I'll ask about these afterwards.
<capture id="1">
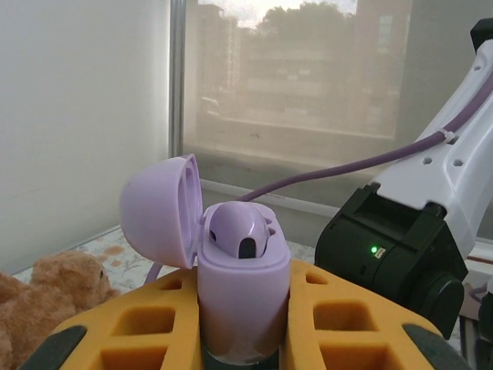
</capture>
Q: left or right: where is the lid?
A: left
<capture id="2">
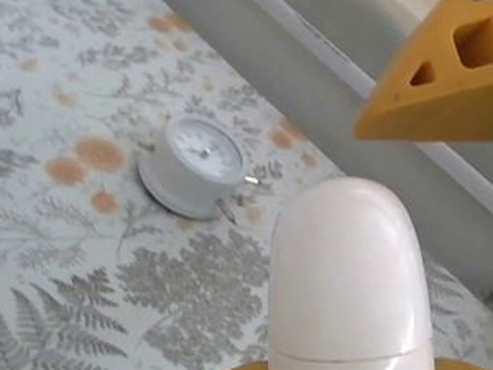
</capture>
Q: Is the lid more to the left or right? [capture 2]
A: right
